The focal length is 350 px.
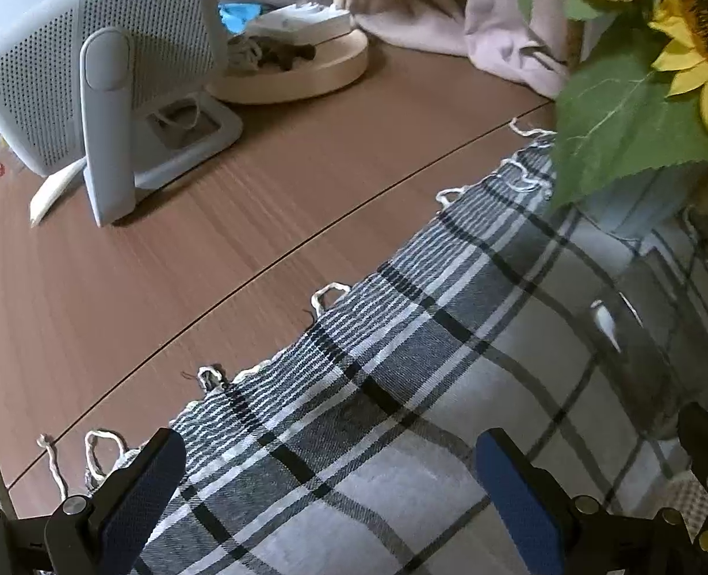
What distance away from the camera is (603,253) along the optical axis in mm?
211

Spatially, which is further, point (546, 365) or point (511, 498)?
point (546, 365)

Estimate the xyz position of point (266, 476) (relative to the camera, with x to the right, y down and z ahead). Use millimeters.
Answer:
(-41, 88, 144)

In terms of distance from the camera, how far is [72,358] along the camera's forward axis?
0.578ft

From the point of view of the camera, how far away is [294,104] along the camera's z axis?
294mm

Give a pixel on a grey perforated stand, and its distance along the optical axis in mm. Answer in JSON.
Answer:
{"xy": [103, 67], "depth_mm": 128}

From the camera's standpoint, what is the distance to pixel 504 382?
166mm

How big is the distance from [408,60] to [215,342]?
0.367 metres

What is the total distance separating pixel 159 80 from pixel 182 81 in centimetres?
1.6

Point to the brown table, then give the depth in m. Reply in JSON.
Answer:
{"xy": [190, 227], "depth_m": 0.223}

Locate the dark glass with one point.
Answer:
(639, 355)

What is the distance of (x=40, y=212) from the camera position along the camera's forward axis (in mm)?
235

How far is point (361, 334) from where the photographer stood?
0.588 feet

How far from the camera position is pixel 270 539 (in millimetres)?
130

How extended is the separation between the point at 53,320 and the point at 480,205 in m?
0.316

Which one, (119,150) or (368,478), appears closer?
(368,478)

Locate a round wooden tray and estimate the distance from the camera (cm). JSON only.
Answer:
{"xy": [299, 67], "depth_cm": 27.2}

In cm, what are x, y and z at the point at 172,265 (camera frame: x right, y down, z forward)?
(-11.7, -1.7, 20.8)

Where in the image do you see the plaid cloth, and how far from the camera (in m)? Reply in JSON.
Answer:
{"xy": [334, 543], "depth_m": 0.129}

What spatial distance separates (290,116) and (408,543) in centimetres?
32.0

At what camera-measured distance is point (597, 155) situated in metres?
0.118

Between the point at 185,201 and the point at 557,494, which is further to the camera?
the point at 185,201
